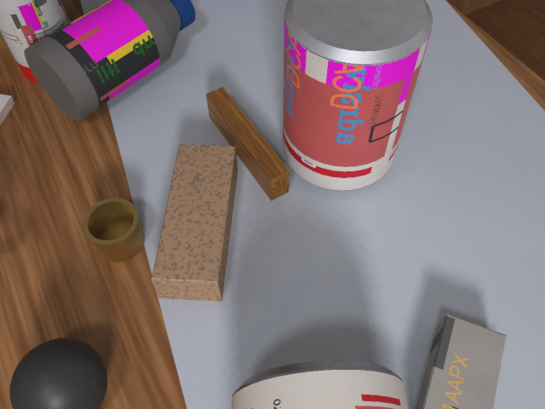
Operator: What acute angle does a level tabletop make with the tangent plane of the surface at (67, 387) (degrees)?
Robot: 35°
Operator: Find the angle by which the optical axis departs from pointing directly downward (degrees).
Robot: 34°
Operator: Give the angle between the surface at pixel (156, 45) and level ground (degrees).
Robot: 79°
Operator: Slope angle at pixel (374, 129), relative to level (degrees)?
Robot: 90°
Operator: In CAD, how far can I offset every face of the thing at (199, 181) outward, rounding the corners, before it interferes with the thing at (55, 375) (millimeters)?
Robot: 43 millimetres
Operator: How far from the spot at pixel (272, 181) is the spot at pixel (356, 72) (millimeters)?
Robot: 90 millimetres
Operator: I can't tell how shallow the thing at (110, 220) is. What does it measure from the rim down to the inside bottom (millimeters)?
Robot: 20 millimetres
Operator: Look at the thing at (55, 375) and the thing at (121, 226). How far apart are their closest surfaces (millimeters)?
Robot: 53 millimetres
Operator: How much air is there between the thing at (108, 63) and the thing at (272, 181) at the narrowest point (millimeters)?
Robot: 50 millimetres
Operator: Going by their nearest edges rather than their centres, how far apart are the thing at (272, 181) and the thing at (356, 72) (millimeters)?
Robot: 10 millimetres
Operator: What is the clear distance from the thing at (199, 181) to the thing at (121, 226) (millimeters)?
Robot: 14 millimetres
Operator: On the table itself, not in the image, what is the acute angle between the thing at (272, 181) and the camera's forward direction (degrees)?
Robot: 31°
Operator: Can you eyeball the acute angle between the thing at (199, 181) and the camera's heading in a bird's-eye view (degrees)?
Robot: 4°
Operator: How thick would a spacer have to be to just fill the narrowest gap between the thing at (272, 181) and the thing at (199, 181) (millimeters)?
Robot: 6 millimetres
